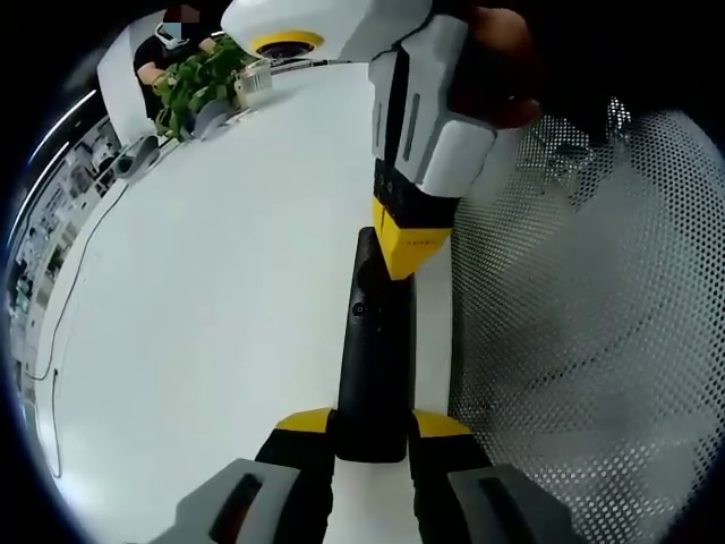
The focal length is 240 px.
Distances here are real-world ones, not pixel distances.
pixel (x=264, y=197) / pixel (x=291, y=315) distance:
13.9 centimeters
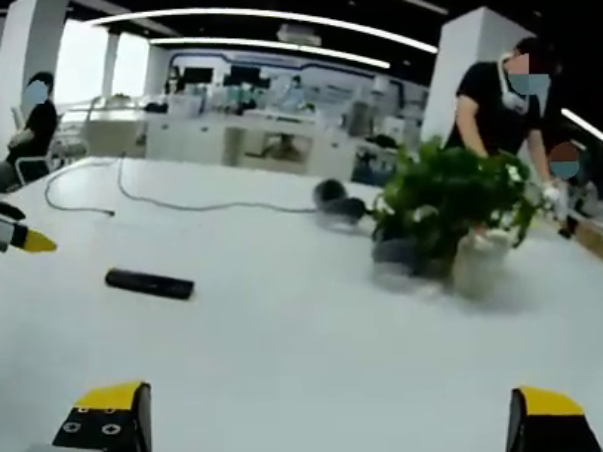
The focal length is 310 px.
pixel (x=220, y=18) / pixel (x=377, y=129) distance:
353.0 centimeters
